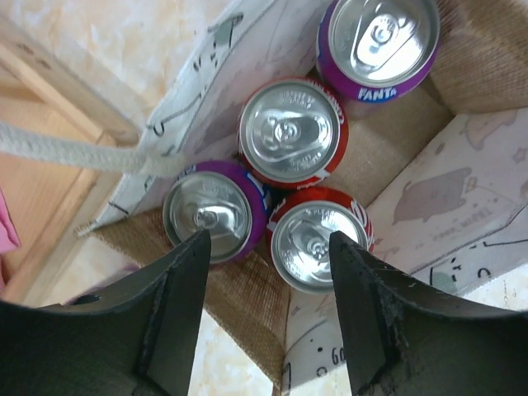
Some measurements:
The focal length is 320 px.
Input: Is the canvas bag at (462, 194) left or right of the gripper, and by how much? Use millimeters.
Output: Right by 112mm
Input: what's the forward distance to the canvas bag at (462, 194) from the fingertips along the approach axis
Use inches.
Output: 1.6in
